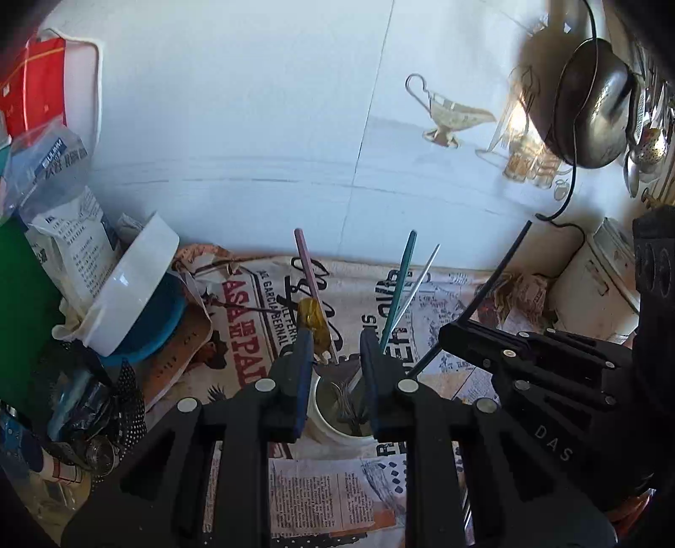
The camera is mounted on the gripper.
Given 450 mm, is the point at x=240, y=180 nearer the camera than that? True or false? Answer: true
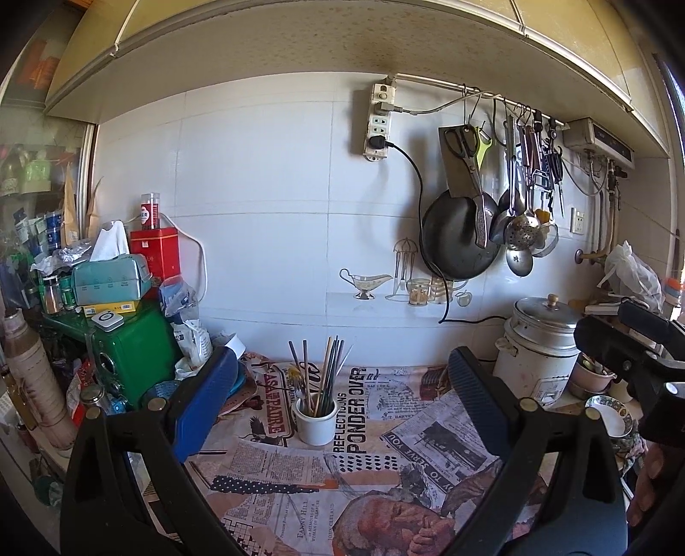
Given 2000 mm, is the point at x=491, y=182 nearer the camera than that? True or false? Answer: true
